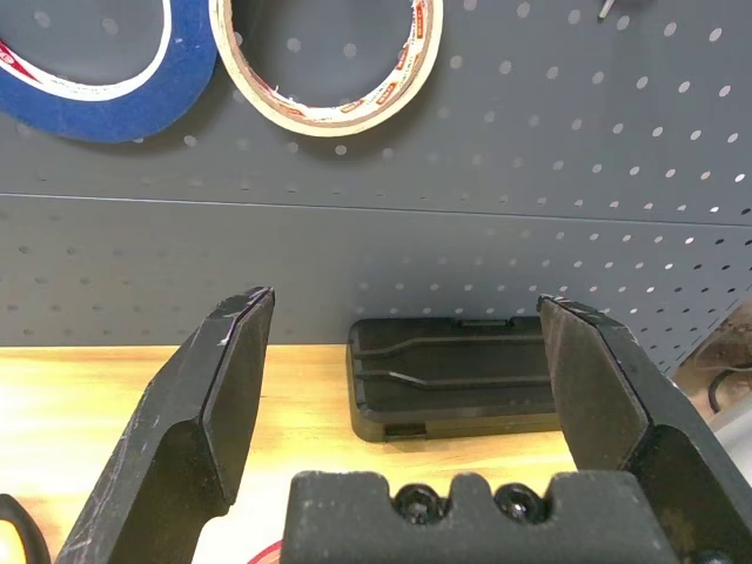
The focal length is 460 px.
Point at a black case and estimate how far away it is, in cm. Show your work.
Location: (458, 374)
Endpoints: (448, 319), (454, 438)
Size in pixels = sqrt((454 - 448)^2 + (438 - 319)^2) = 119 px
Real size: about 8.1 cm
Depth = focal length * real size / size in pixels = 460 * 8.1 / 119 = 31.3 cm
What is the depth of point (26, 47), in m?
0.184
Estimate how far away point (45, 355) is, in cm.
31.4
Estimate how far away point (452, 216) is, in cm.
27.5
